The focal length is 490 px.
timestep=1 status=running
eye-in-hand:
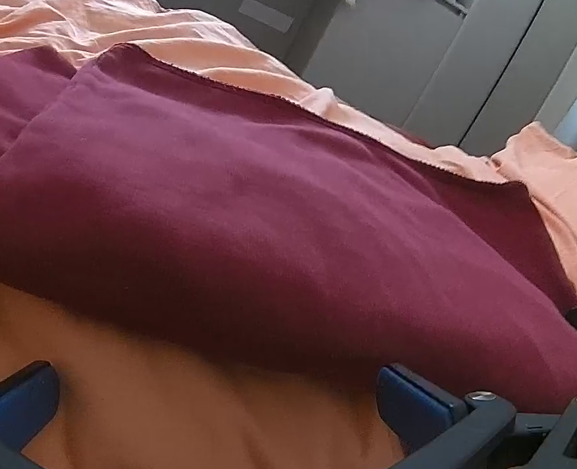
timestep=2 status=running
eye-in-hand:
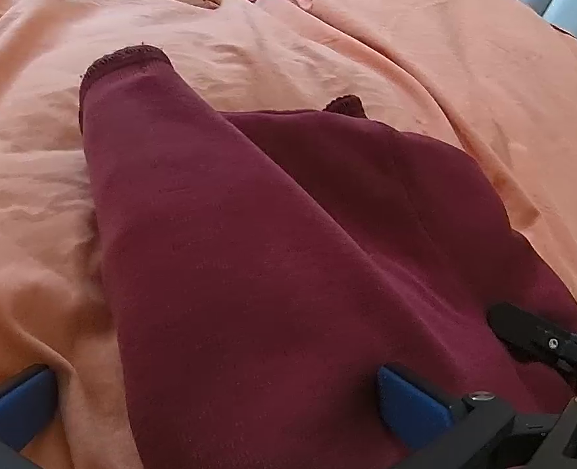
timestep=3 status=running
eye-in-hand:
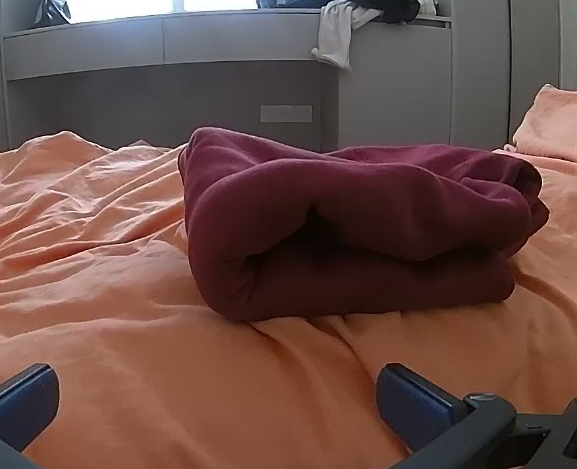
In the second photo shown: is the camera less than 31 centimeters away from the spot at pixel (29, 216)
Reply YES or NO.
YES.

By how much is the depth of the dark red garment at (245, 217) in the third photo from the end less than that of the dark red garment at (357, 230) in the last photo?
6.8 centimeters.

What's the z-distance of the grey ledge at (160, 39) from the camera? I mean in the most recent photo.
178.7 centimeters.

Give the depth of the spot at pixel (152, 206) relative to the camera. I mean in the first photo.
15.5 centimeters.

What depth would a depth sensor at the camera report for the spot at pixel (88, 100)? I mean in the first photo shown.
22.5 centimeters.

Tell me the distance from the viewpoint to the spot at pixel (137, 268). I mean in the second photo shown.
14.1 centimeters.

